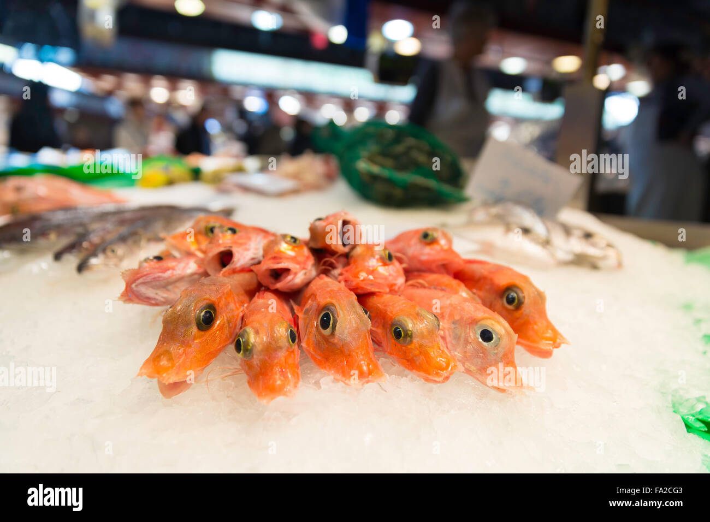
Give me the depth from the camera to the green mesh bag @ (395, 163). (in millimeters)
1003mm
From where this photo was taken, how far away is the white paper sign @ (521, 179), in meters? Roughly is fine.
0.88m
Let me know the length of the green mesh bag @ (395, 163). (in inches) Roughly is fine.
13in
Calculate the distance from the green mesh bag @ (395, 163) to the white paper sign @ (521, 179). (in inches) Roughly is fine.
10in
